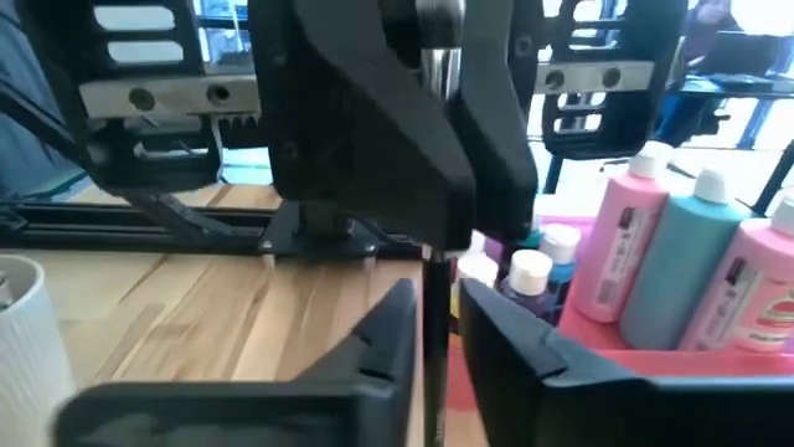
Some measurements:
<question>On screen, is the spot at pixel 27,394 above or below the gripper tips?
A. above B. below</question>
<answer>B</answer>
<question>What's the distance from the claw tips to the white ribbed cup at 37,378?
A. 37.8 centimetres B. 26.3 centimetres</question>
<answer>B</answer>
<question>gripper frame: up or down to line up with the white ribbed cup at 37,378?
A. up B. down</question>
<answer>B</answer>
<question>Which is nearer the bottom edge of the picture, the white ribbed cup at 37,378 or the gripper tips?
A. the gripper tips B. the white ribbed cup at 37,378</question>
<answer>B</answer>
